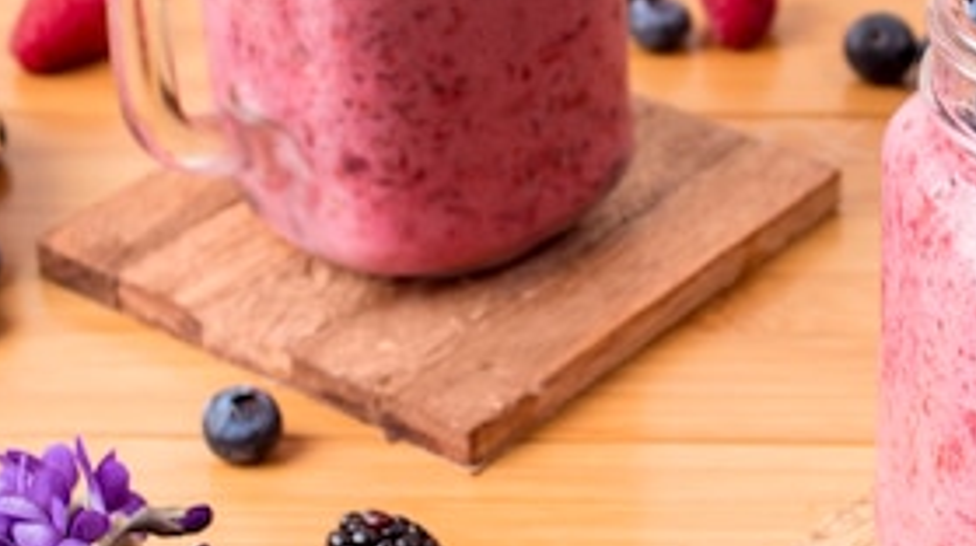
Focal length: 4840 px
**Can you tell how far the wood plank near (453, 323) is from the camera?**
It's roughly 927 mm from the lens.

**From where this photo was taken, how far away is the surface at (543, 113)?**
I'd say 929 mm.

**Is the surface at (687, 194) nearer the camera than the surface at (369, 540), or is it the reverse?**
That's the surface at (369, 540).

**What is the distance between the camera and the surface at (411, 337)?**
Approximately 922 mm.

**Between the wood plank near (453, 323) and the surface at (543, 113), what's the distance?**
Somewhere around 44 mm.

